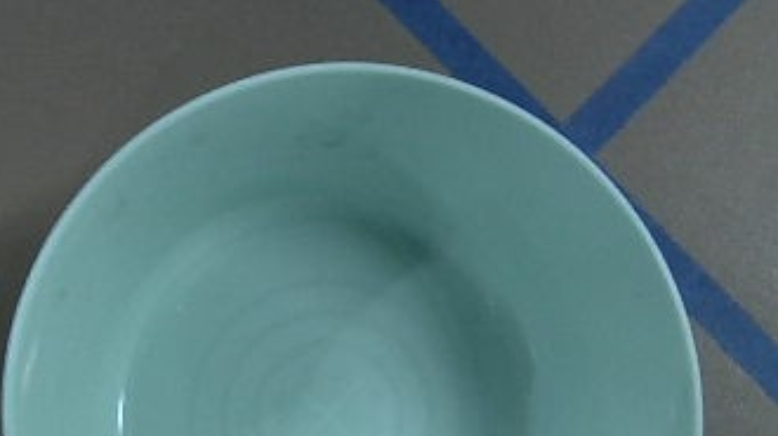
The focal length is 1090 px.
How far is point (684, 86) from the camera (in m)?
0.247
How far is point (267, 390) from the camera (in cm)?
22.5
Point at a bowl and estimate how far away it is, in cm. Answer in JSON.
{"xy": [345, 269], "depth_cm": 22.9}
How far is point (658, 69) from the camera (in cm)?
24.7
